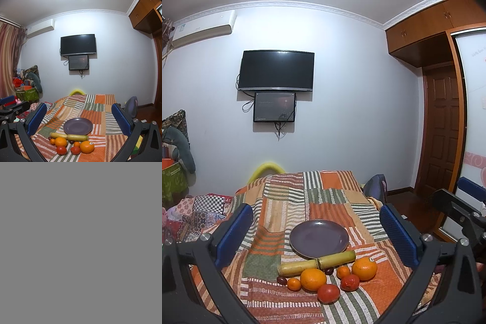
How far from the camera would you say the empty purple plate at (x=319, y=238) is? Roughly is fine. around 0.5 m
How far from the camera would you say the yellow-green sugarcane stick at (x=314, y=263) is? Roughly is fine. around 0.3 m
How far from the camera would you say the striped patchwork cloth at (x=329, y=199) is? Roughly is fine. around 0.7 m
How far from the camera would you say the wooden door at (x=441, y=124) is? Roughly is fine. around 1.6 m
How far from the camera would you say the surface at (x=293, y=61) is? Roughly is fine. around 1.2 m
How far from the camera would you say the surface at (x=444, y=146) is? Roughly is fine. around 1.6 m
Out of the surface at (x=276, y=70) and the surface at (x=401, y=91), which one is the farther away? the surface at (x=401, y=91)
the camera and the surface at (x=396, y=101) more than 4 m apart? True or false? false
